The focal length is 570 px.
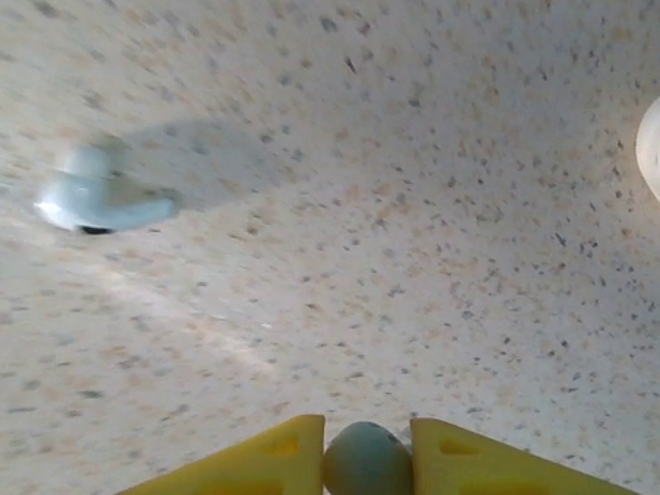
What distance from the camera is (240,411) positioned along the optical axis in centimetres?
18.7

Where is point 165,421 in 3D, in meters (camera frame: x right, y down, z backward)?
(-0.052, 0.055, -0.185)

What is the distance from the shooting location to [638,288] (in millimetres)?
186

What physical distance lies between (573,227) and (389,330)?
0.067 meters

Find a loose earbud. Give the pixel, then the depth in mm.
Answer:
(97,203), 150 mm

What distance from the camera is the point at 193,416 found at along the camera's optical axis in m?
0.186

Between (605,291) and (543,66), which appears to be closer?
(543,66)

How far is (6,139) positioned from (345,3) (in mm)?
96

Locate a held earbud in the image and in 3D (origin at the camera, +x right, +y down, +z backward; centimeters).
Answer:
[370,481], at (0.6, 3.5, -8.7)

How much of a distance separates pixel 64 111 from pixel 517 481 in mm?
140

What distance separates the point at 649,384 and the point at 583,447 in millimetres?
33

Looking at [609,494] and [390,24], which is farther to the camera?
[390,24]

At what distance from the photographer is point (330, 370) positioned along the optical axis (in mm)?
185

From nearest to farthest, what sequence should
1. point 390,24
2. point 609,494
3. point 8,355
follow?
point 609,494
point 390,24
point 8,355

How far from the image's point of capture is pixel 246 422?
0.618ft

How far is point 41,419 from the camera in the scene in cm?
18.1

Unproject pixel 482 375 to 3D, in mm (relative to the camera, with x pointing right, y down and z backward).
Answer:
(52, 43, -191)

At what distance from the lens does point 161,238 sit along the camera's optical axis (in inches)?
6.55

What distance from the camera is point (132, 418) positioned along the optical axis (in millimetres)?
184
